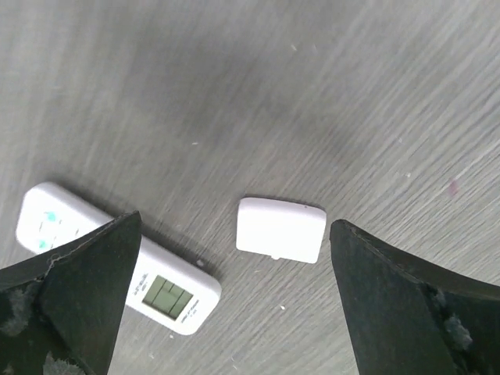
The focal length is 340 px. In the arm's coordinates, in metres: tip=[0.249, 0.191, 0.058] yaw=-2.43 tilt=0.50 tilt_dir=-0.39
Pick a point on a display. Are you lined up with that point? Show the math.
Display: at (168, 298)
Spot straight below the gripper: (255, 184)
Offset right in the image ~ -0.049 m
Offset up in the image ~ -0.074 m
Image right, in the arm's axes = (cos(yaw), sin(yaw)) = (cos(-2.43), sin(-2.43)) = (-0.757, -0.653)
Image up, in the arm's axes = (-sin(yaw), cos(yaw)) = (0.653, -0.757)
Move = offset right * image right + offset up * image up = -0.049 * (-0.757, -0.653) + (-0.074) * (0.653, -0.757) = (-0.011, 0.088) m
Goal = tip + move = (0.249, 0.191) + (-0.011, 0.088) = (0.238, 0.279) m
Length of the move = sqrt((-0.011)**2 + 0.088**2) = 0.089 m
Lined up (within 0.02 m)? 0.089 >= 0.02, so no
